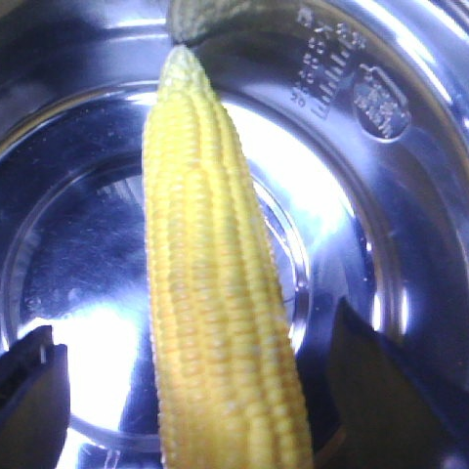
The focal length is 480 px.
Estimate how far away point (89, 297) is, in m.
0.220
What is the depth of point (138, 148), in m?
0.229
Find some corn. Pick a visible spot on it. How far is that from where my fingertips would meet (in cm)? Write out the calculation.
Where the fingertips would meet: at (198, 355), depth ≈ 11.7 cm
Corn: at (232, 401), depth ≈ 14.2 cm
Forward = object depth - fingertip depth = 14.2 - 11.7 = 2.5 cm
Right of the fingertips ≈ 1.0 cm
Down from the fingertips ≈ 2.0 cm
Total distance = √(forward² + right² + down²) = √(2.5² + 1.0² + 2.0²) = 3.4 cm
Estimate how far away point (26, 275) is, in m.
0.224
